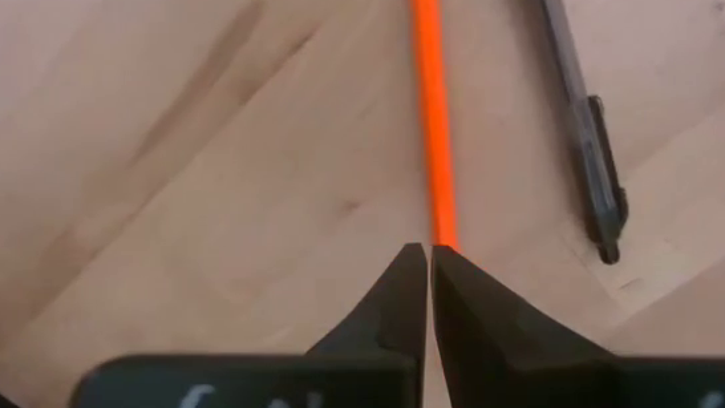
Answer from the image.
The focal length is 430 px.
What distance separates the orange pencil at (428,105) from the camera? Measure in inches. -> ~5.3 in.
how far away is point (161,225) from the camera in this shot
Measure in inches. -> ~6.6 in.
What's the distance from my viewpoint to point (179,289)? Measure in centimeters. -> ~17.8 cm.
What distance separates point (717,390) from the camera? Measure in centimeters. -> ~3.3 cm.
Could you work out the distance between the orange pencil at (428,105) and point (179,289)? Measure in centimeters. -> ~12.4 cm.
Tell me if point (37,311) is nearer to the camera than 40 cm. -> Yep.
